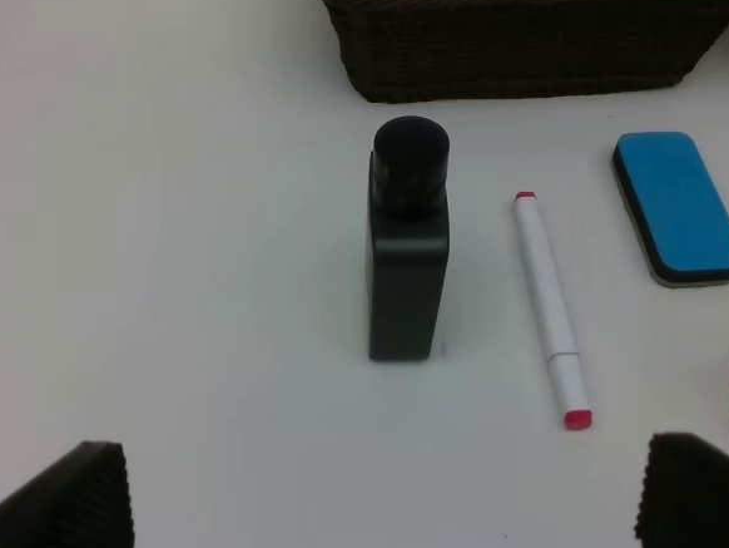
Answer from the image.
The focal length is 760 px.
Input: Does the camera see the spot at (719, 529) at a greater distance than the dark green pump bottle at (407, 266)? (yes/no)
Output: no
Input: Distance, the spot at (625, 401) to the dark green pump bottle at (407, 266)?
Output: around 15.5 cm
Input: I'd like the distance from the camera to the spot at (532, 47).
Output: around 49.0 cm
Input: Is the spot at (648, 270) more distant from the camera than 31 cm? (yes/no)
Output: yes
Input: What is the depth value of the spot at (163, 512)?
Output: around 36.3 cm
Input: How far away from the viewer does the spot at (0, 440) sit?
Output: around 38.1 cm
